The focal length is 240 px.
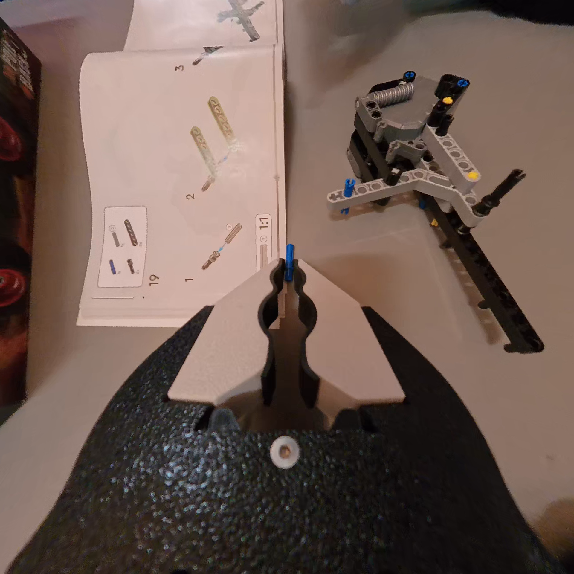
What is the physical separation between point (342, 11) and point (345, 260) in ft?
0.722

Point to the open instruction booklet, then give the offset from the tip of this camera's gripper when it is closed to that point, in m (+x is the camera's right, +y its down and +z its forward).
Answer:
(174, 174), offset (-0.075, -0.061, 0.008)

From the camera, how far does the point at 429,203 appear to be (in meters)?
0.148

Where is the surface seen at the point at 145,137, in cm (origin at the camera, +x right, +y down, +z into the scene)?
(-9.2, -9.7, 15.6)

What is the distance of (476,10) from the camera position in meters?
0.198

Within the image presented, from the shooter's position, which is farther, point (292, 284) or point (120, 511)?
point (292, 284)

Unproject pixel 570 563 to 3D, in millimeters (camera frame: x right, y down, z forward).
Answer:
(136, 133, 116)

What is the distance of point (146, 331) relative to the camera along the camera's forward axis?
14.7cm

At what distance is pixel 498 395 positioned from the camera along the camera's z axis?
0.133m

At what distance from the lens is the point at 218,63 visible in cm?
15.1

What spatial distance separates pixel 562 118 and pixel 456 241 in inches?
5.68

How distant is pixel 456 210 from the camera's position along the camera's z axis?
0.129 metres

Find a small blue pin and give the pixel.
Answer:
(289, 259)

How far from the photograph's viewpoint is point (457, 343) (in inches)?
5.52

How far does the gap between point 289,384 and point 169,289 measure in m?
0.094

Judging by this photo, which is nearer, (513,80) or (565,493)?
(565,493)

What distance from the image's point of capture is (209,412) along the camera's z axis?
6.2cm

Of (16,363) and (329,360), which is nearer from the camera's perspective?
(329,360)

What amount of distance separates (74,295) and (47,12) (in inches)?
10.38
